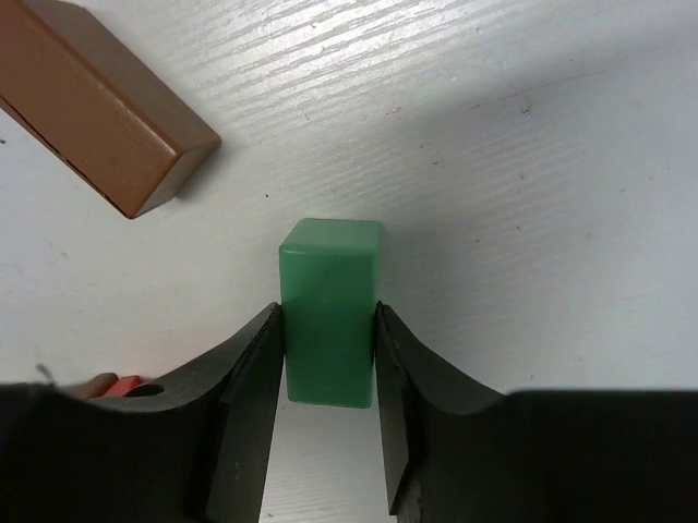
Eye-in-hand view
[request] If the green block at (328, 256) and the brown block at (76, 87) traded places in a tray, with the brown block at (76, 87) moving to where the green block at (328, 256) is, which way in the image would the brown block at (76, 87) move, left or right?
[reply] right
[request] Suppose the image were accidentally flipped horizontally. Would the brown block at (76, 87) then show up to the left or right of the green block at (328, 256)?
[reply] right
